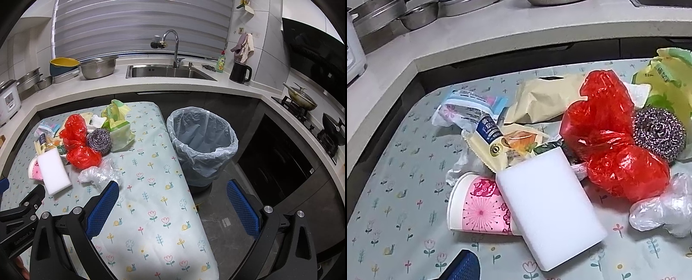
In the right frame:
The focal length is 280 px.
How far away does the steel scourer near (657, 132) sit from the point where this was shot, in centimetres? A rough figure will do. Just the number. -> 30
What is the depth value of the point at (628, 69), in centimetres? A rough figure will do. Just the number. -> 50
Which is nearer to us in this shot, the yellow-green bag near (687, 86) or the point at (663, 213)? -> point at (663, 213)
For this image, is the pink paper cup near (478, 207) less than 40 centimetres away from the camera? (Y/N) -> Y
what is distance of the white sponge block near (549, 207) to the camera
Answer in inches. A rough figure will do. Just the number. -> 10
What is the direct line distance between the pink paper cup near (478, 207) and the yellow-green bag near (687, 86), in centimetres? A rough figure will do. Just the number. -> 28
